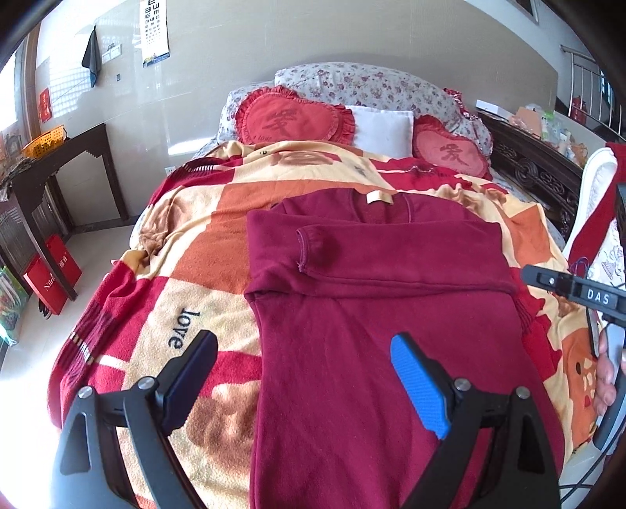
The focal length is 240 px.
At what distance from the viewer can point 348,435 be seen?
16.7 cm

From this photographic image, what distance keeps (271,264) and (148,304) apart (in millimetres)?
164

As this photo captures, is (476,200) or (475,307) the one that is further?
(476,200)

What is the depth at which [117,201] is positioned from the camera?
132.4 centimetres

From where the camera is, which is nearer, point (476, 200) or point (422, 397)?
point (422, 397)

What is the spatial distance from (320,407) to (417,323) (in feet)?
0.482

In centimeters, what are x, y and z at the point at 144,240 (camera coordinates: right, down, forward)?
(-26.2, -4.4, 33.3)

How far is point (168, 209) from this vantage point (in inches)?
15.62

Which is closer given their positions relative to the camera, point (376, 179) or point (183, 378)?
point (183, 378)

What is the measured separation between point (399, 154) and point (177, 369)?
3.058 ft

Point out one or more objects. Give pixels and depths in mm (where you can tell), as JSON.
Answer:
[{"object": "dark wooden table", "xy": [59, 165]}, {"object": "maroon sweater", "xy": [352, 313], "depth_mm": 263}, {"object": "carved dark bed rail", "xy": [540, 176]}, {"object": "patterned blanket", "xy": [204, 251], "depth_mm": 313}, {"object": "white pillow", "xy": [384, 125], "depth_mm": 748}]

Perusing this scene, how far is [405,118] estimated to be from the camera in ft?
2.539

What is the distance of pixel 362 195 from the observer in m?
0.378

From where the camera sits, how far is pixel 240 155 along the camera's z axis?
0.552 meters

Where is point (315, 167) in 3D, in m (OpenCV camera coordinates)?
(0.026, -0.198, 0.446)

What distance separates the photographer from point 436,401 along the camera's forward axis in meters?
0.064

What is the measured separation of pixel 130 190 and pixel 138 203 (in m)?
0.125

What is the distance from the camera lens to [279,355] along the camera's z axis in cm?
22.3
